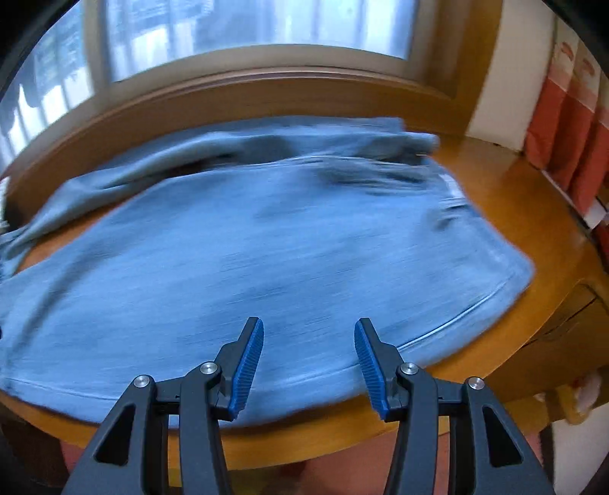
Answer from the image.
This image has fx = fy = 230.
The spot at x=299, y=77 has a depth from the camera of 244 mm.
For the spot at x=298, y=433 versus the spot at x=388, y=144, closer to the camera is the spot at x=298, y=433.
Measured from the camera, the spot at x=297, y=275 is 140 mm away.
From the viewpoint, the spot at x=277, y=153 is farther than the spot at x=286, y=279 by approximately 75 mm.
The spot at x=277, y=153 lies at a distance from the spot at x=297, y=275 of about 138 mm.
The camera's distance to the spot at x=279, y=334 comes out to 119 mm.
